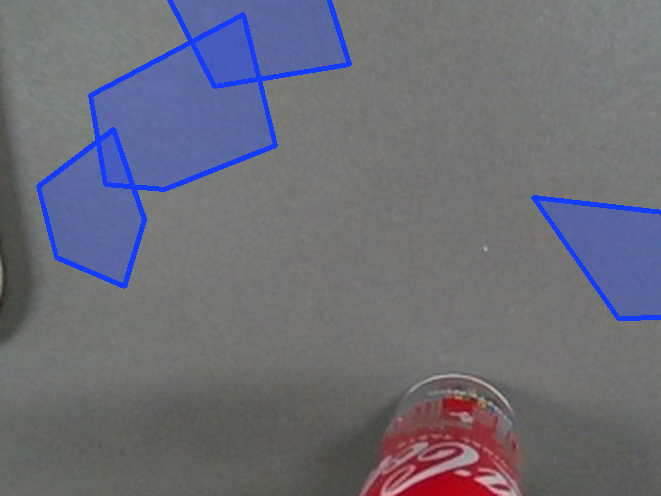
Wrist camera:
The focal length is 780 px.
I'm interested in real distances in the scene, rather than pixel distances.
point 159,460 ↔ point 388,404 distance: 98 mm
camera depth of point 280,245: 306 mm
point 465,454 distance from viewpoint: 200 mm
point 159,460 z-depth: 321 mm
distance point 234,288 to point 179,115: 70 mm
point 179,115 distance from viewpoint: 309 mm
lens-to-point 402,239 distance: 298 mm
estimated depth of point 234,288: 310 mm
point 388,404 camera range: 303 mm
